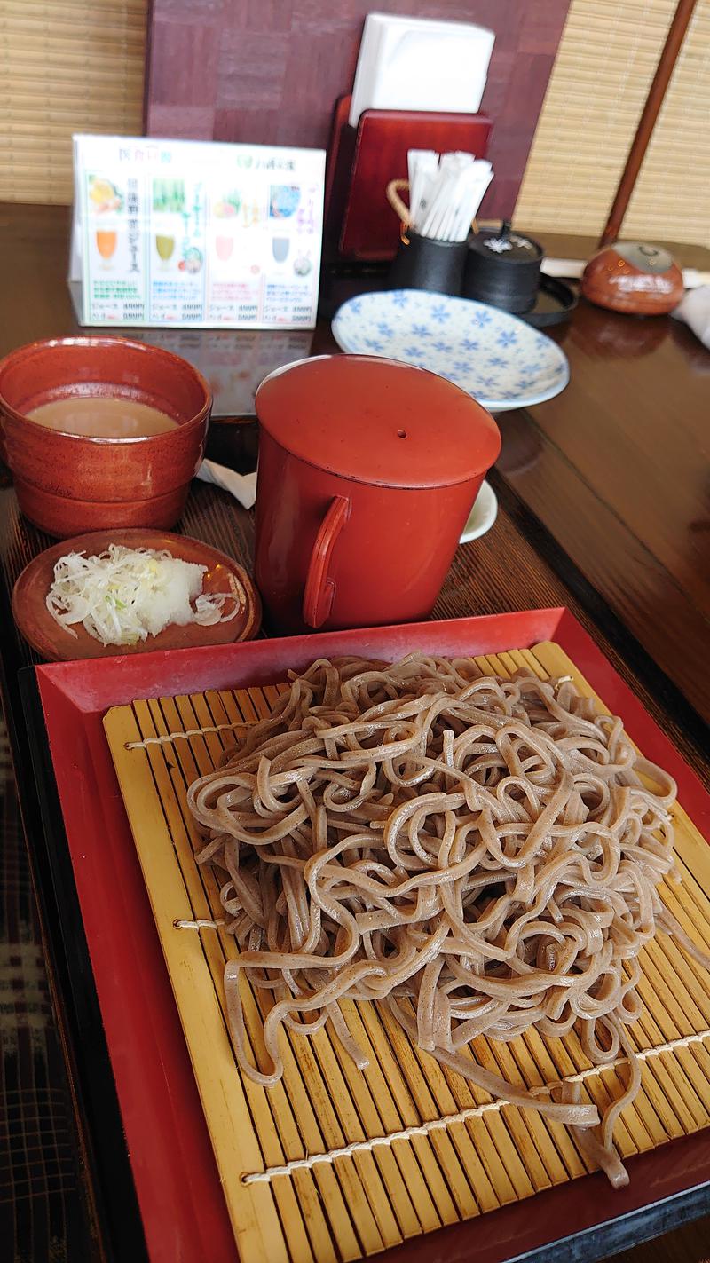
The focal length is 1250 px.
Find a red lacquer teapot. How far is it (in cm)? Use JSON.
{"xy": [363, 489], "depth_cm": 47.4}
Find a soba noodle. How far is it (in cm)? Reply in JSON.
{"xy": [442, 869], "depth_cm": 42.0}
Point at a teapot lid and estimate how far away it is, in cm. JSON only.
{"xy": [378, 421], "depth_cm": 48.9}
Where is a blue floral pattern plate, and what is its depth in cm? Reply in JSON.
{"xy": [456, 345], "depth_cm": 79.4}
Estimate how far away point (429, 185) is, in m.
0.770
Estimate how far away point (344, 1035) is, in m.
0.398
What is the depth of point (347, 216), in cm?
86.8
